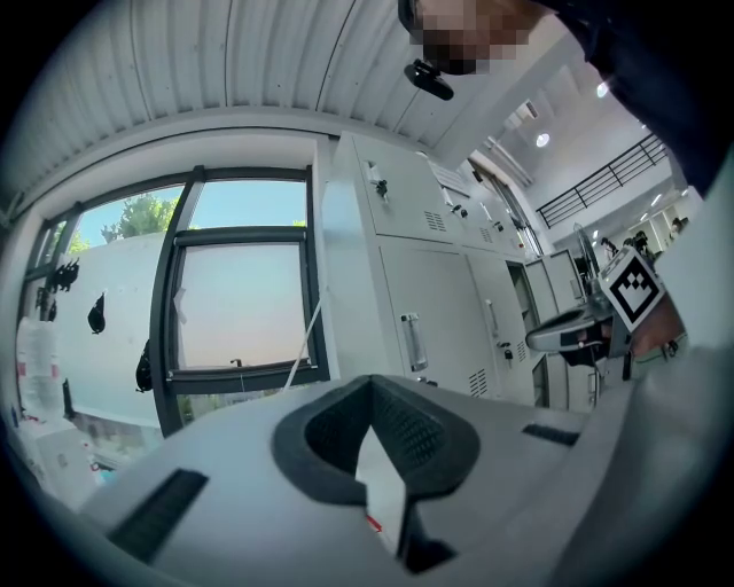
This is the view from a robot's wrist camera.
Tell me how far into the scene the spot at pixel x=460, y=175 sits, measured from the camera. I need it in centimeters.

67.9 cm or so.

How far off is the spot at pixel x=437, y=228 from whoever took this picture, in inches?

About 17.7 in.

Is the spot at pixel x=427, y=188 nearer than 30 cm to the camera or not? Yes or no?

No

